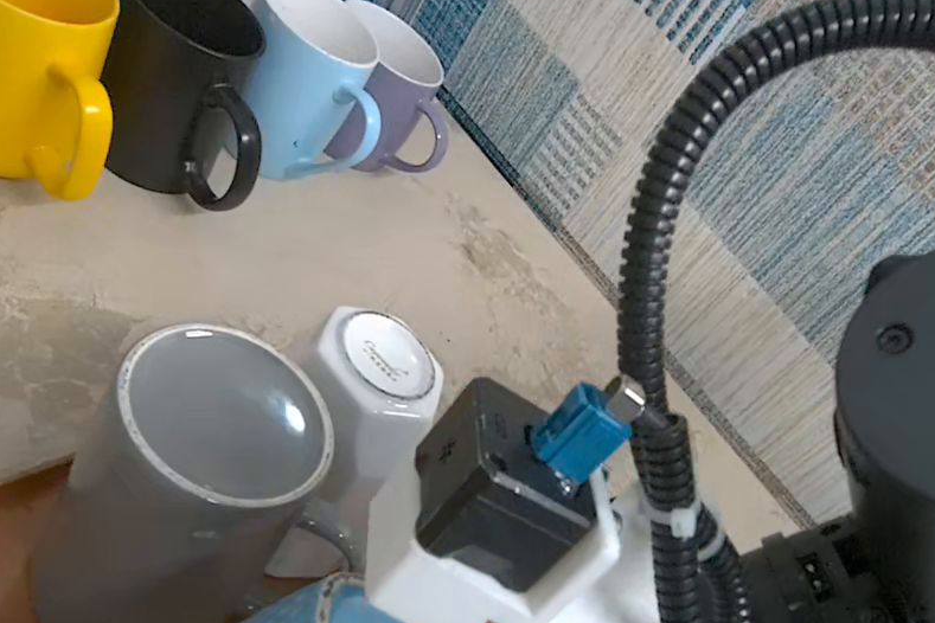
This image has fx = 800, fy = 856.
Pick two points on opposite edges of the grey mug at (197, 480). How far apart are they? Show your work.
Physical span ~ 12.7 cm
Opposite edges: (31, 572), (325, 410)
Span in pixels = sqrt((325 - 31)**2 + (572 - 410)**2) = 336 px
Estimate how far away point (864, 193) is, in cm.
67.5
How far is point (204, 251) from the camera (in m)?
0.48
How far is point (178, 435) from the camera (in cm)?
26.2
